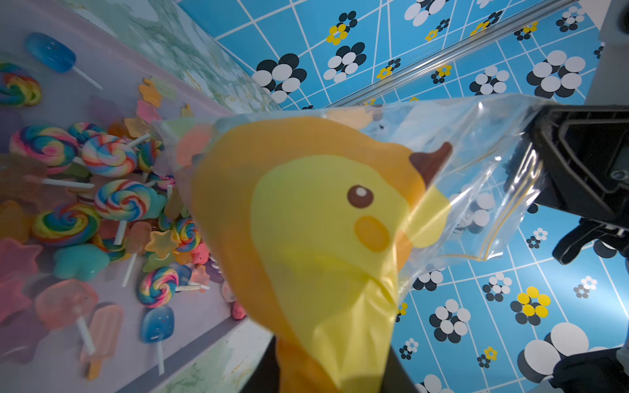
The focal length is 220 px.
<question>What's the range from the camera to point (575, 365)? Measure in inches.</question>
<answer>12.4 inches</answer>
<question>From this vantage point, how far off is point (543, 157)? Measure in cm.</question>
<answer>12.6 centimeters</answer>
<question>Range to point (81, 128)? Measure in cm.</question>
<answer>16.1 centimeters</answer>
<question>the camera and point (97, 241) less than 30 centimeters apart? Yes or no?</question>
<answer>Yes</answer>
